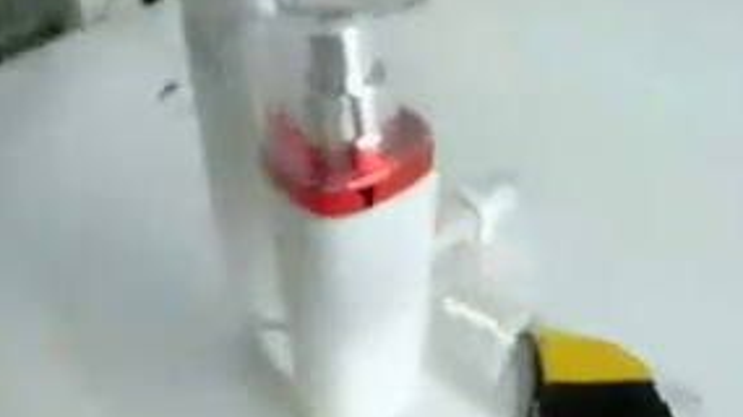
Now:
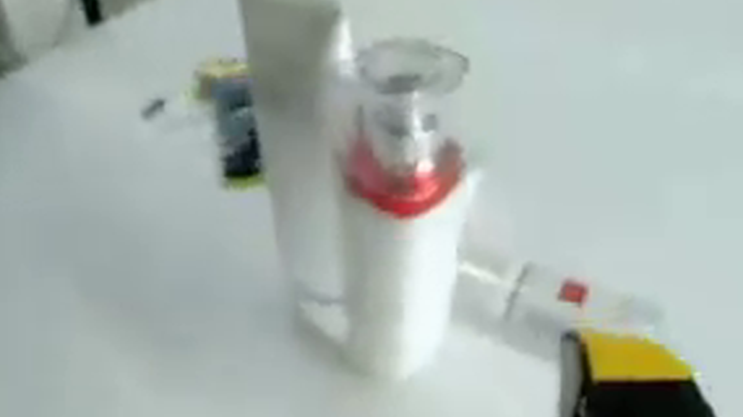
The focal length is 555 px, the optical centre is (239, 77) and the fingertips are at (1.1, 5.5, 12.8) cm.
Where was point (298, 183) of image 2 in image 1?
[228, 160]
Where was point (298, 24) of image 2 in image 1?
out of view
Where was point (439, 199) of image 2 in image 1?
[392, 189]
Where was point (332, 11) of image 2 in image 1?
out of view
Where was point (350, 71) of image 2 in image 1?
[268, 1]
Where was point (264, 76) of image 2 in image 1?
[196, 21]
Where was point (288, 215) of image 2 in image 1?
[228, 209]
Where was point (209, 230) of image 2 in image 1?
[184, 239]
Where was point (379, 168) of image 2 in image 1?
[303, 133]
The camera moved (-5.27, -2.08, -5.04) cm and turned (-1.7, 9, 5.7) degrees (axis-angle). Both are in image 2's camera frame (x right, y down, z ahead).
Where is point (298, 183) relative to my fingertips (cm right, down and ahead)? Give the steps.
In image 1: (228, 160)
Lens distortion: small
With the camera's turn undone = (228, 160) rotated by (1.7, -9, -5.7) degrees = (148, 149)
Disparity in x = 148 − 298 = -150 px
Pixels from centre = 148 − 239 = -91 px
Depth = (focal length × move right − pixels from centre × move ahead) / disparity = (555 × (-5.27) − (-91) × (-5.04)) / (-150) = (-2924.85 − 458.64) / (-150) = -3383.49 / (-150) = 22.6 cm
Right of the camera = (x − centre x) × depth / focal length = (298 − 239) × 22.6 / 555 = 2.4 cm
Down from the camera = (y − centre y) × depth / focal length = (183 − 77) × 22.6 / 555 = 4.3 cm
From the fingertips = (right, down, depth) − fingertips = (2.4, 4.3, 22.6) − (1.1, 5.5, 12.8) = (1.3, -1.2, 9.8) cm
Is that point where the fingertips would close? no
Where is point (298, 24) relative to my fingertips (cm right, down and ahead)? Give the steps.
In image 1: out of view, so can't triangulate
Estimated depth ≈ 19.3 cm
Right of the camera = (x − centre x) × depth / focal length = (298 − 239) × 19.3 / 555 = 2.1 cm
Down from the camera = (y − centre y) × depth / focal length = (24 − 77) × 19.3 / 555 = -1.8 cm
From the fingertips = (right, down, depth) − fingertips = (2.1, -1.8, 19.3) − (1.1, 5.5, 12.8) = (1.0, -7.3, 6.5) cm
Is that point where the fingertips would close? no
